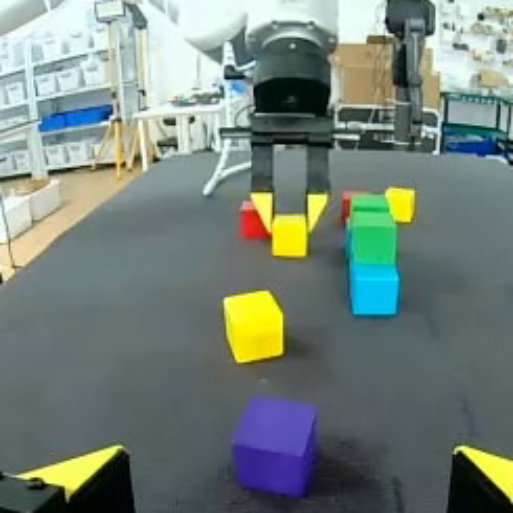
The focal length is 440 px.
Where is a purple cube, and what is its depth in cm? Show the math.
Location: (277, 442)
Edges: (233, 443), (314, 450)
Size in pixels = √((314 − 233)² + (450 − 443)²) = 81 px
Physical size ≈ 3.3 cm
Depth = focal length × physical size ÷ size in pixels = 440 × 3.3 ÷ 81 = 17.9 cm
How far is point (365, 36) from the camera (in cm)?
402.6
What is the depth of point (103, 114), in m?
3.94
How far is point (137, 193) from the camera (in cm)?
59.9
